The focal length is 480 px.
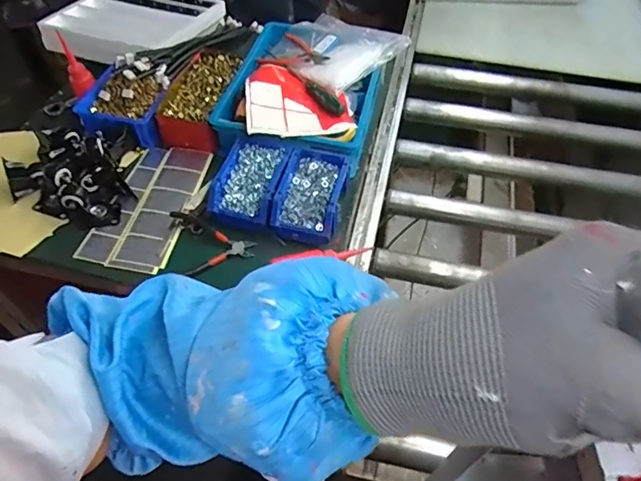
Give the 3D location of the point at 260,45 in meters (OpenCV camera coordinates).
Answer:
(-0.128, -0.417, 1.020)

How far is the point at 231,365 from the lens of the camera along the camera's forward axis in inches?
7.87

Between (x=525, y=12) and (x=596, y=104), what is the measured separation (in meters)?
0.401

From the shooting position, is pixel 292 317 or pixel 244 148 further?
pixel 244 148

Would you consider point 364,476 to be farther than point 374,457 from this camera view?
Yes

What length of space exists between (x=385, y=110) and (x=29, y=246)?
0.735 meters

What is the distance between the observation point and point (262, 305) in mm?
206

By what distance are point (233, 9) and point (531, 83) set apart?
853 millimetres

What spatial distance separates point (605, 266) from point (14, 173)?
3.039 ft

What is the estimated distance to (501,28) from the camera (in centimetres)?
133.9

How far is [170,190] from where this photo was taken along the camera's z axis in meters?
0.864

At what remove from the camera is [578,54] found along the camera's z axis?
1.299 meters

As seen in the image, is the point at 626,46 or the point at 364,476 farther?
the point at 626,46

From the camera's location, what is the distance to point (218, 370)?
8.15 inches

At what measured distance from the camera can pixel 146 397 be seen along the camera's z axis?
249mm

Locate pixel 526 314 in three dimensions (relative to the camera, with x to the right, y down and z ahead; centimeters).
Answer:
(6.3, 2.2, 14.5)

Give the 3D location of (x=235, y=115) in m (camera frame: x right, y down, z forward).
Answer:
(-0.153, -0.226, 0.859)

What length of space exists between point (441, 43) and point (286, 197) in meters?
0.749

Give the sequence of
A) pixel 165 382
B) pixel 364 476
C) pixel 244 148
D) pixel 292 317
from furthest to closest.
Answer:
pixel 364 476
pixel 244 148
pixel 165 382
pixel 292 317

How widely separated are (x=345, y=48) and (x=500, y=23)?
60.8 cm

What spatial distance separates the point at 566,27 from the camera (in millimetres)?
1346

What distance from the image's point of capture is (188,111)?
3.007ft

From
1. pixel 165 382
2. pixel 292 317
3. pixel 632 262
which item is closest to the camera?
pixel 632 262
